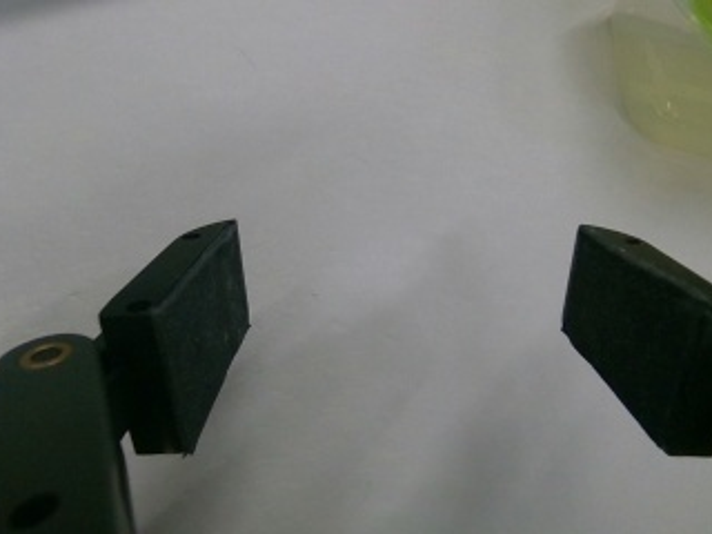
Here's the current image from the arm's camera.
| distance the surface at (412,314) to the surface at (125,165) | 8.9 centimetres |
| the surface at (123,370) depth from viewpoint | 7.1 centimetres |
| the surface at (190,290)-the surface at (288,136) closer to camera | the surface at (190,290) |
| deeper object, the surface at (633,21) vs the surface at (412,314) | the surface at (633,21) |
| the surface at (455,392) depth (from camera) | 12.2 centimetres |
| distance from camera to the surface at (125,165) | 13.6 centimetres |
